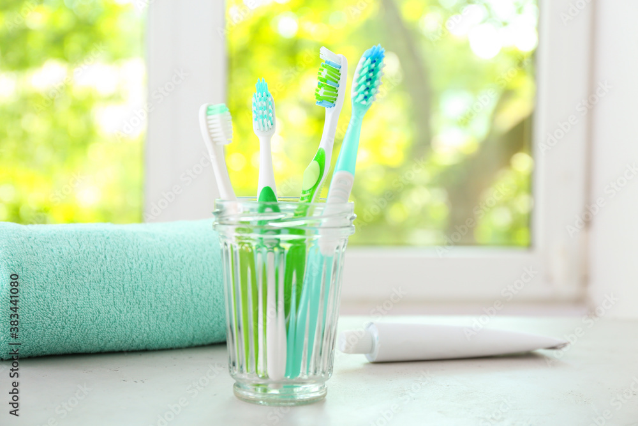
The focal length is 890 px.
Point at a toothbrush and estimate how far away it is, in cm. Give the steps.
Pixel: (338, 195)
Endpoints: (300, 364), (374, 47)
Size in pixels = √((374 - 300)² + (364 - 47)²) = 326 px
Real size ≈ 17.3 cm
Depth = focal length × real size / size in pixels = 890 × 17.3 / 326 = 47.2 cm
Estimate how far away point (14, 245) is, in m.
0.537
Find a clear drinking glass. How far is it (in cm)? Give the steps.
Pixel: (282, 295)
Endpoints: (280, 404), (284, 199)
Size in pixels = √((284 - 280)² + (404 - 199)²) = 205 px
Real size ≈ 10.9 cm
Depth = focal length × real size / size in pixels = 890 × 10.9 / 205 = 47.3 cm
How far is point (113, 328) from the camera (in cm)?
55.9
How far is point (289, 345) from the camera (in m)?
0.467
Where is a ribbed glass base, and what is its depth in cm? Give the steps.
Pixel: (280, 393)
Endpoints: (234, 392), (325, 393)
Size in pixels = √((325 - 234)² + (393 - 392)²) = 91 px
Real size ≈ 4.8 cm
Depth = focal length × real size / size in pixels = 890 × 4.8 / 91 = 46.9 cm
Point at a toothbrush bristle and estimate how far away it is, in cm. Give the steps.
Pixel: (368, 76)
Endpoints: (360, 105), (378, 45)
Size in pixels = √((378 - 360)² + (105 - 45)²) = 63 px
Real size ≈ 3.3 cm
Depth = focal length × real size / size in pixels = 890 × 3.3 / 63 = 46.6 cm
